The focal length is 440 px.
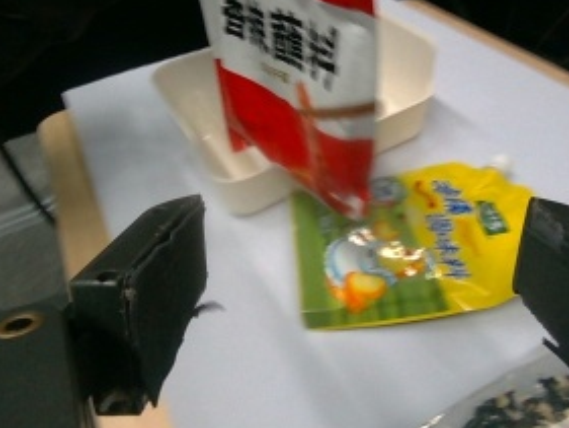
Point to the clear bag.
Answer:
(537, 424)

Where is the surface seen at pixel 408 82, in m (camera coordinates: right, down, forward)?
(0.124, -0.132, 0.429)

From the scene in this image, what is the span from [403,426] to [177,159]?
1.055ft

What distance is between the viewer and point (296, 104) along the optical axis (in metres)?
0.223

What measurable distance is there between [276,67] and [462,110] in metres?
0.302

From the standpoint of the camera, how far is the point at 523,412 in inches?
8.96

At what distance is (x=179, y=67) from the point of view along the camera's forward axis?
16.10 inches

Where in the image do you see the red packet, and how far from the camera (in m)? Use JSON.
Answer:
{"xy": [294, 74], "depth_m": 0.214}

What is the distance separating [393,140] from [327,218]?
4.76 inches

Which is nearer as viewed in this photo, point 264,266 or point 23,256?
point 264,266

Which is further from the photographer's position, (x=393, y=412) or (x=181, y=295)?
(x=393, y=412)

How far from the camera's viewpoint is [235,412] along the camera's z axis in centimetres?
27.6

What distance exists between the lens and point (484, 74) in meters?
0.497

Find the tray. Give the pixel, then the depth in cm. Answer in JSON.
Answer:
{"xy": [405, 74], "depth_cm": 42.7}

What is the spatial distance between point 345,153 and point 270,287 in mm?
155

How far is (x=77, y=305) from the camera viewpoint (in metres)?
0.067

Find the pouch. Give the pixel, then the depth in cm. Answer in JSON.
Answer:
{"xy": [416, 244], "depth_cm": 31.8}

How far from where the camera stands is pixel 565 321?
0.254 ft

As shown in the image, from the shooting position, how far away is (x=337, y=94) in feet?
0.648

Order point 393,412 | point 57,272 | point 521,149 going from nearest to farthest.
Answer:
point 393,412, point 521,149, point 57,272

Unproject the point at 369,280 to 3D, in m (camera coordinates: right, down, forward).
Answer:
(0.060, 0.047, 0.304)
